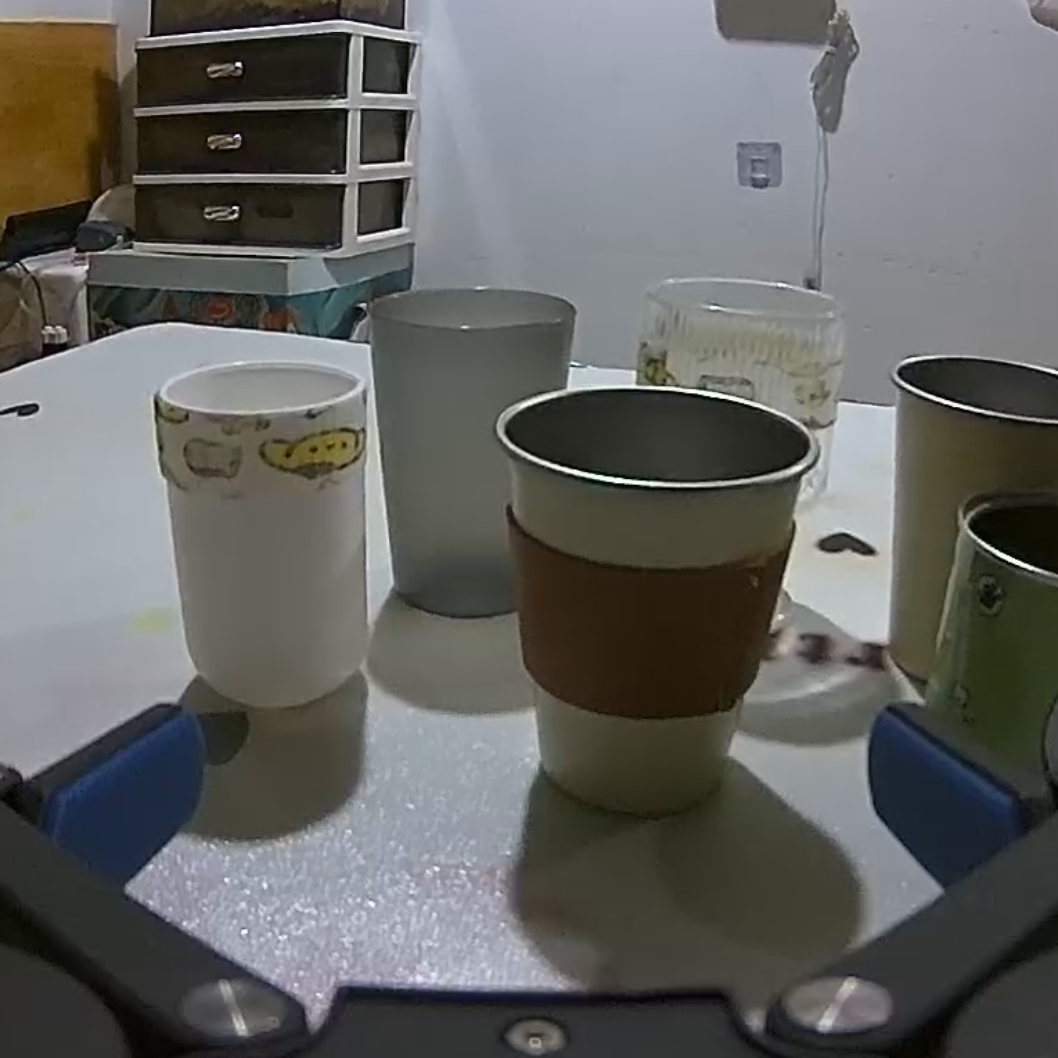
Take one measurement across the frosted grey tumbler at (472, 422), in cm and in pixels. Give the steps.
Physical size ~ 12.8 cm
Edges: (472, 290), (472, 616)
Size in pixels = 616 - 290 = 326 px
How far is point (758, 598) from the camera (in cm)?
25.0
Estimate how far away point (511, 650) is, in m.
0.36
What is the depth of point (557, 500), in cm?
24.3
